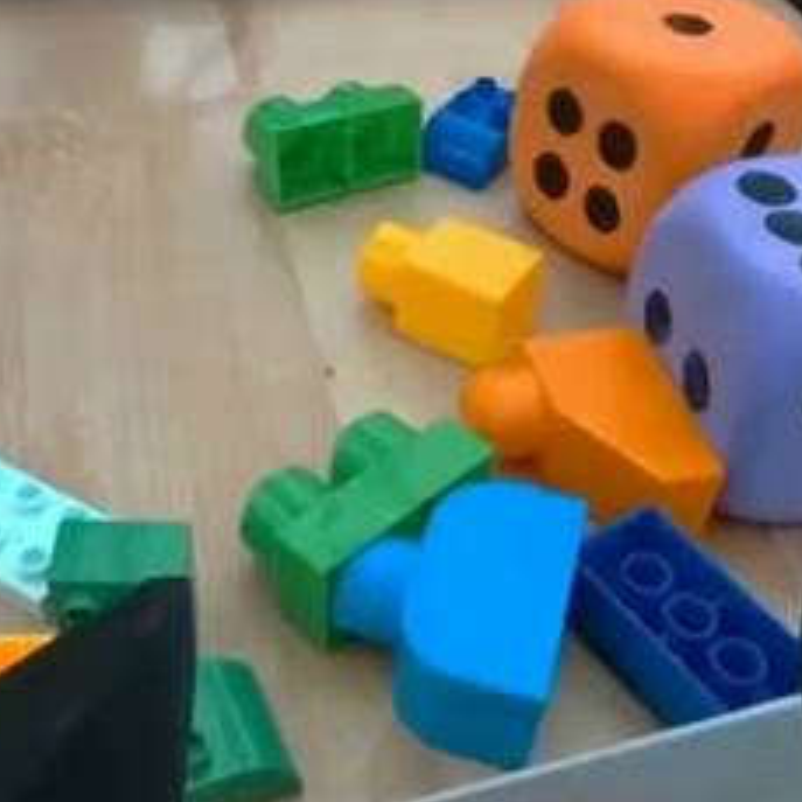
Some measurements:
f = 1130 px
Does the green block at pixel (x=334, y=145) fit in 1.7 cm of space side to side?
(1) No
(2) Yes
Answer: 1
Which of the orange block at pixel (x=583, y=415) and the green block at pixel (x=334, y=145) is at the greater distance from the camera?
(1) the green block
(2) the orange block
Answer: 1
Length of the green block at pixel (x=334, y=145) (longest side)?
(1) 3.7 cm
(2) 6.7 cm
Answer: 2
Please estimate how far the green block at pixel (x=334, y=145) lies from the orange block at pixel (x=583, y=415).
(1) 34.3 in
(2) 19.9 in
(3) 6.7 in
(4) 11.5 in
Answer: 3
